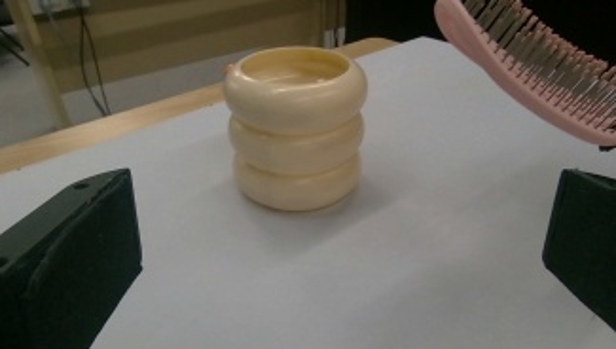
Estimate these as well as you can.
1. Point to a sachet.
There isn't a sachet in this view.
2. Give a pixel on the cup, and its distance along the optical axis in mm.
[296, 126], 267 millimetres
